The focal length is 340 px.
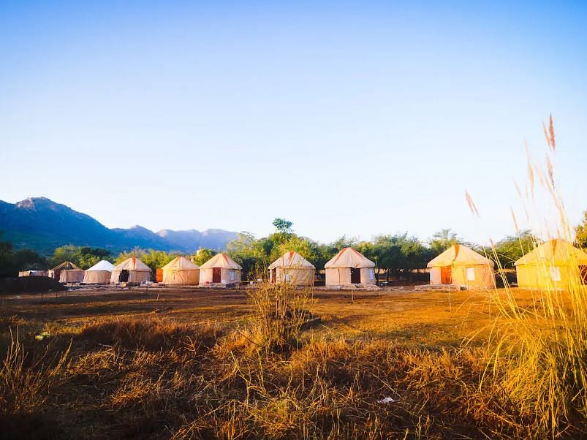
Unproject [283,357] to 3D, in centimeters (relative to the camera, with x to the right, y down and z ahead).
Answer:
(-12, 159, 389)

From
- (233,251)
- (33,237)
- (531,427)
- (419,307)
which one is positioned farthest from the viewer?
(33,237)

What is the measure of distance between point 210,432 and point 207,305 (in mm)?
10014

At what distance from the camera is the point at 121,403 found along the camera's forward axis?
2777 mm

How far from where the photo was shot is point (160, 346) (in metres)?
4.36

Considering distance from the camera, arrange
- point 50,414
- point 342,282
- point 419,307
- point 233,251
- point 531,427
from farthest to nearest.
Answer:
point 233,251
point 342,282
point 419,307
point 50,414
point 531,427

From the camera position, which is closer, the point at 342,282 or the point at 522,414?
the point at 522,414

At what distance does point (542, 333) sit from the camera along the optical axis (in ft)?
7.57

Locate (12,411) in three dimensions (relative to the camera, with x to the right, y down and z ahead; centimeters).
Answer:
(-198, 135, 239)

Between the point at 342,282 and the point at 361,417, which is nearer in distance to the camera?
the point at 361,417

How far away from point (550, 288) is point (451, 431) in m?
1.22

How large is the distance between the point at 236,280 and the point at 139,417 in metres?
28.6

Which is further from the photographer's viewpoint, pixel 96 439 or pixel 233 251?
pixel 233 251

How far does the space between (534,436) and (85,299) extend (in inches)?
649

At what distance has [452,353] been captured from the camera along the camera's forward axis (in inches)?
166

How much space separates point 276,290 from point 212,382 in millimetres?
1710

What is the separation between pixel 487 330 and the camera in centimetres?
623

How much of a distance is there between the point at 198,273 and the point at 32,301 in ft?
61.7

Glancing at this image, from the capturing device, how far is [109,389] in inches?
123

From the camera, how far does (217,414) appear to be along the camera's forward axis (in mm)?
2551

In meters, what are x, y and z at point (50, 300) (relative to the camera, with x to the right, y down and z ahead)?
(-9.71, 3.25, 13.53)

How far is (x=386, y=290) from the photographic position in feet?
69.1

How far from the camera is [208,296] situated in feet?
54.9
